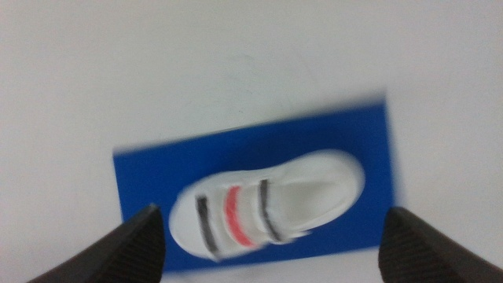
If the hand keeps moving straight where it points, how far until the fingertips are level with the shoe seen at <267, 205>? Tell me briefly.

9.2 centimetres forward.

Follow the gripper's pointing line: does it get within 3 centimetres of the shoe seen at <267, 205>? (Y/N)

N

